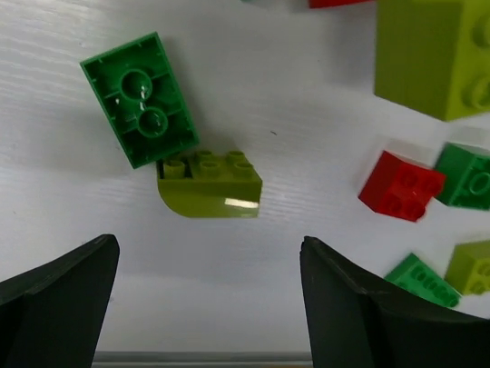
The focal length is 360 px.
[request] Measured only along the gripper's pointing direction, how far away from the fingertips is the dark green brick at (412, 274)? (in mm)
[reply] 37 mm
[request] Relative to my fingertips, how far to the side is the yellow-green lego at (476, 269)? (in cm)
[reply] right: 18.2 cm
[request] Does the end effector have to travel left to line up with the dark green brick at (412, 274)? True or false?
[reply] false
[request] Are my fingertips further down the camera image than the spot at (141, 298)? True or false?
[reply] false
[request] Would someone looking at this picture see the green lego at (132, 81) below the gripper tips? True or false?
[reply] false
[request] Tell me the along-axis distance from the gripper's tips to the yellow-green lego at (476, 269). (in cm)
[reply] 3.7 cm
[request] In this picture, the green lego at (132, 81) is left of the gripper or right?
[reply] left
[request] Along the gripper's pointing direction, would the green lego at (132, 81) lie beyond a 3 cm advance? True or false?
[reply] true
